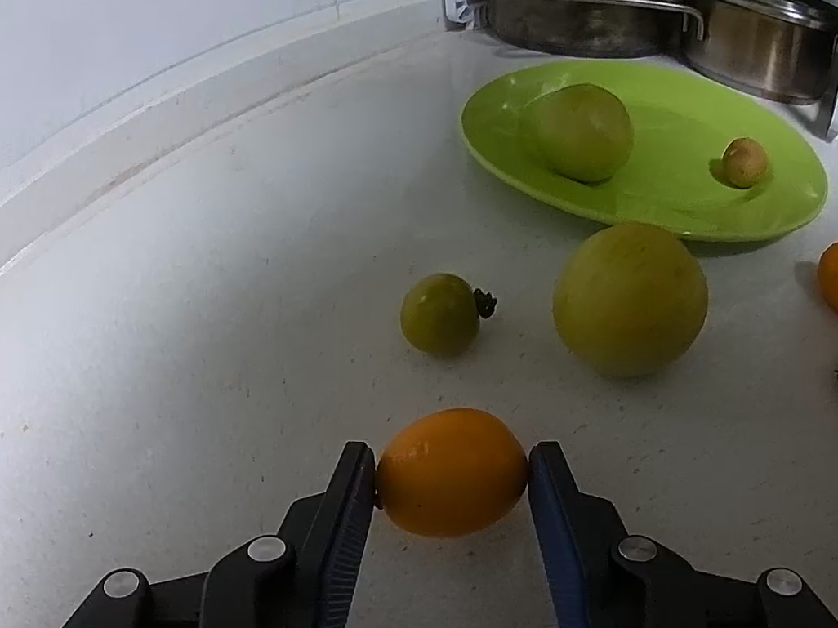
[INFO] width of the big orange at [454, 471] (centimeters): 4
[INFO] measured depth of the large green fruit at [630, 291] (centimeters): 14
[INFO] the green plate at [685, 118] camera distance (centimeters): 30
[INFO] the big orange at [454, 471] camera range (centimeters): 11
